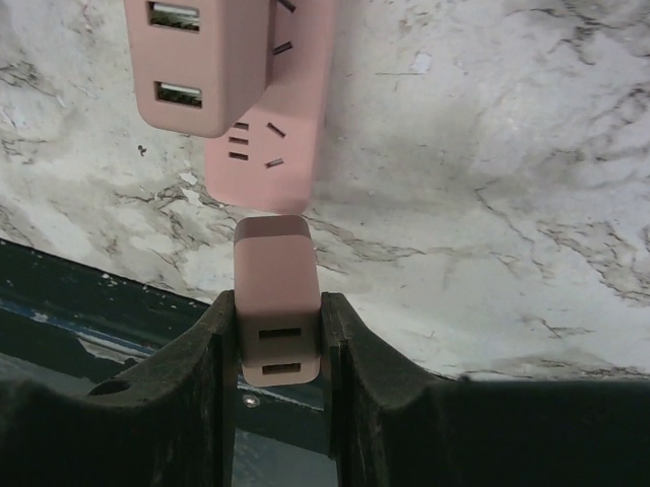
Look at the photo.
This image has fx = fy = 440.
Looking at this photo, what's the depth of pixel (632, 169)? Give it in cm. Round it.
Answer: 18cm.
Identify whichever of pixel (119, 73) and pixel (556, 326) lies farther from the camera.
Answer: Pixel (556, 326) is more distant.
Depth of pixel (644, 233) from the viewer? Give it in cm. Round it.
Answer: 19cm.
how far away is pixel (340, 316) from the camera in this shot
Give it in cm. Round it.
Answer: Pixel (340, 316) sits about 12cm away.
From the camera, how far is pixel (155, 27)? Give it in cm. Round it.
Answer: Close to 10cm.
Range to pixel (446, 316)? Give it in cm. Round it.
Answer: It's 24cm away.
